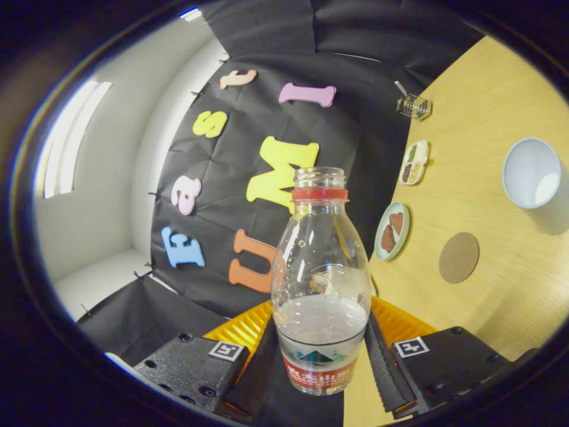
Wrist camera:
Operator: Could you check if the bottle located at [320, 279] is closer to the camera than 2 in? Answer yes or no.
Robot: no
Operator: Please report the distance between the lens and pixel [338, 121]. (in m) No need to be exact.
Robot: about 0.77 m
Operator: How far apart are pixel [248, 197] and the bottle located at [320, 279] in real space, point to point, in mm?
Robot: about 863 mm
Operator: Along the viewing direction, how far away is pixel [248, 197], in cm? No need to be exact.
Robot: about 92 cm
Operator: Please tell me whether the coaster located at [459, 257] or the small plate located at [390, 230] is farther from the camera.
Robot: the small plate
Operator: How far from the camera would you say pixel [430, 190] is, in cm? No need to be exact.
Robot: about 42 cm
